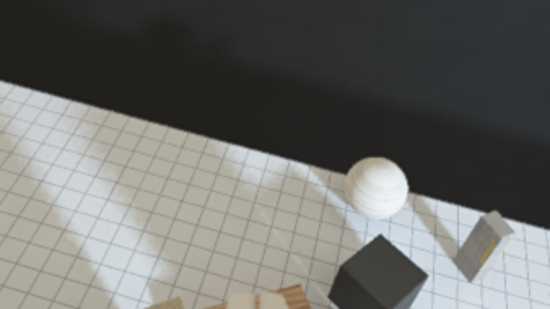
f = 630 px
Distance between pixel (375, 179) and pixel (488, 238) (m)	0.078
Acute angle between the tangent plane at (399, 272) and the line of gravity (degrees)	90
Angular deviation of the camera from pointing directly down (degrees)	43
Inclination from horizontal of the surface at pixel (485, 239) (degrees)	90
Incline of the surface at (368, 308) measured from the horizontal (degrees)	90
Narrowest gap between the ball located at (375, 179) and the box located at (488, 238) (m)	0.046
